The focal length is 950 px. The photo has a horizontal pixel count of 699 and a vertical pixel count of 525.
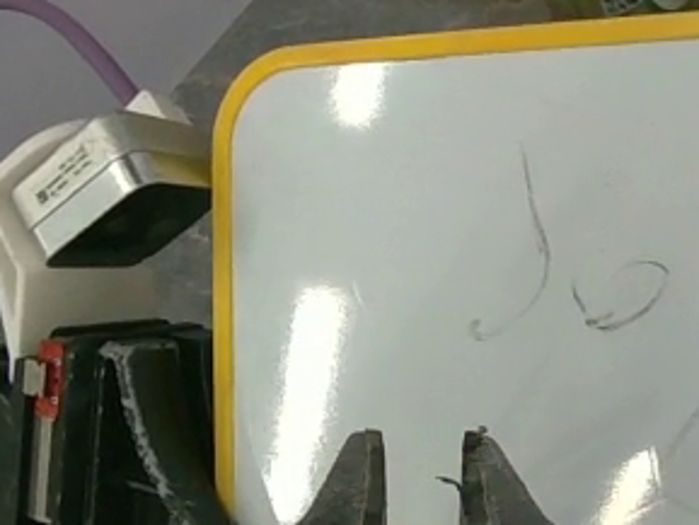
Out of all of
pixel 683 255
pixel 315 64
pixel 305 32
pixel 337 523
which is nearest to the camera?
pixel 337 523

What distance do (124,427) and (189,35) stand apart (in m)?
0.529

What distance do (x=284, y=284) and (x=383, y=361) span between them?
3.5 cm

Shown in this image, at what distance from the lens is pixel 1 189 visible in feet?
0.844

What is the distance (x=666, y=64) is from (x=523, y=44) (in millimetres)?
33

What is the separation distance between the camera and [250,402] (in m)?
0.260

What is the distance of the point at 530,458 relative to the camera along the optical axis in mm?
219

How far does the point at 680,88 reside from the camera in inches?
7.94

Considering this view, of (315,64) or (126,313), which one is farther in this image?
(126,313)

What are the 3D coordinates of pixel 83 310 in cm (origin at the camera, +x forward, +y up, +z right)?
(26.9, -1.4, -7.3)

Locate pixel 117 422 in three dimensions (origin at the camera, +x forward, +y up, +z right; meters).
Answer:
(0.256, -0.043, -0.061)

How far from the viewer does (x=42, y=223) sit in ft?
0.831

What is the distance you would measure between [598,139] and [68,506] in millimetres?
163

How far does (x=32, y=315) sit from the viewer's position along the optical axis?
0.840ft

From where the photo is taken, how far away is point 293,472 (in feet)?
0.830

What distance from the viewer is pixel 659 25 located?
0.204m

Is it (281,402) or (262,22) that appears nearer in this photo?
(281,402)

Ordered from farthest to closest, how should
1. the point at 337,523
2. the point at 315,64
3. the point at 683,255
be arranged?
the point at 315,64 → the point at 683,255 → the point at 337,523

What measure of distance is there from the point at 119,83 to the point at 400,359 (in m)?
0.137

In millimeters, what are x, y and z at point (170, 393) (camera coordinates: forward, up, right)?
(261, -36, -48)

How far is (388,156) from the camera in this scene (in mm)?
238

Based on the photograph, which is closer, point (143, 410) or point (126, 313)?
point (143, 410)

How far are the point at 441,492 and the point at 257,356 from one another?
0.207ft
